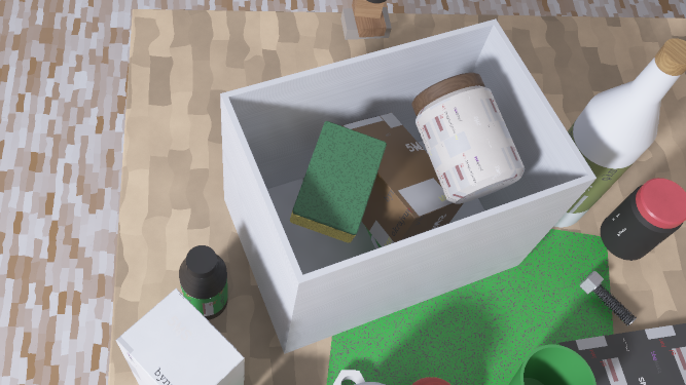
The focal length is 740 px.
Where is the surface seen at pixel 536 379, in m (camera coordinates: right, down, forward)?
(0.213, 0.206, 0.824)

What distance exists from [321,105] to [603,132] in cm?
28.9

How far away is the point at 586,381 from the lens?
75.7cm

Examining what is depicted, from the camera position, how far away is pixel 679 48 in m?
0.676

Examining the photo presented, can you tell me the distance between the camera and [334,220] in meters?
0.693

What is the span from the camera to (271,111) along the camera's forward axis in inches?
29.15

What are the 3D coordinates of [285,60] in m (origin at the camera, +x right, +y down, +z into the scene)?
(-0.077, -0.178, 0.988)

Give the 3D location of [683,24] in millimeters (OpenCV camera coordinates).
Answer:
(507, -251, 1109)

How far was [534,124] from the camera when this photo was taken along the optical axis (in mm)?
756

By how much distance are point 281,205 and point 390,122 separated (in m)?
0.173

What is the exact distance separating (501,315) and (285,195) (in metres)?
0.289

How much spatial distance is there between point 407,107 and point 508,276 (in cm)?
23.4

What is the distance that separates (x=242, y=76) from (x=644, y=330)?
581 millimetres

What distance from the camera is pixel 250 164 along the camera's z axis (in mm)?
658

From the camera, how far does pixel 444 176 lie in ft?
2.359

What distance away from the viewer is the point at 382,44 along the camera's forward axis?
1021mm

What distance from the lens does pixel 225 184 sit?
2.733 feet
